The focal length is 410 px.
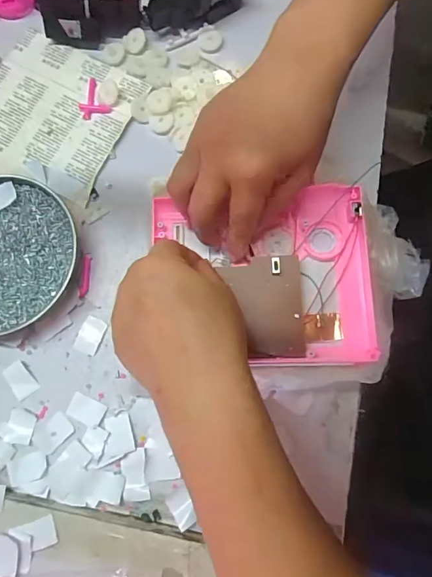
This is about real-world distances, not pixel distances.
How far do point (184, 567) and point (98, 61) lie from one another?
0.441m

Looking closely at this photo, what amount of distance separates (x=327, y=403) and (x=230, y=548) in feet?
0.546

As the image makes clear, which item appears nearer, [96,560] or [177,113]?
[96,560]

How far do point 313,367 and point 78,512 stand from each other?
0.679ft

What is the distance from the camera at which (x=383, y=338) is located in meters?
0.304

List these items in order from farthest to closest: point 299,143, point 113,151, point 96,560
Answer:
point 113,151 > point 96,560 > point 299,143

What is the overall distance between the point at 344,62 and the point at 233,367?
192 millimetres

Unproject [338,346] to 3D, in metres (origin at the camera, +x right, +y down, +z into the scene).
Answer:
(0.087, 0.041, 0.304)

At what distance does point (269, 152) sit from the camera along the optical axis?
0.799 feet

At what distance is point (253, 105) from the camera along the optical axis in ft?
0.804

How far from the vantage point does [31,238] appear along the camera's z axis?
0.349 metres

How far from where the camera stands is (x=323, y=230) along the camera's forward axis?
32.6 cm

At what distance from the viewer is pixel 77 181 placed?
1.220 feet

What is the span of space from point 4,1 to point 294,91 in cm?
34.5

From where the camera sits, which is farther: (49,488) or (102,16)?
(102,16)

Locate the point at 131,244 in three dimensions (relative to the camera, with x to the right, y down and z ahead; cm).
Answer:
(-7.5, -3.9, 36.3)

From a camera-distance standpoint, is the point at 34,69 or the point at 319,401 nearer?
the point at 319,401

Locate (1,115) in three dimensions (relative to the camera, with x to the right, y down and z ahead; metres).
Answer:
(-0.207, -0.167, 0.384)

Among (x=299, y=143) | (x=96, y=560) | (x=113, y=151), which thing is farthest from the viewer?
(x=113, y=151)

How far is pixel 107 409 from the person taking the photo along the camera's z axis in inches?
13.21

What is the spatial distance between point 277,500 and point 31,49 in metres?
0.447

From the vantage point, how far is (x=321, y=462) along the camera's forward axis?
33.3 centimetres

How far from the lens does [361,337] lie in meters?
0.304
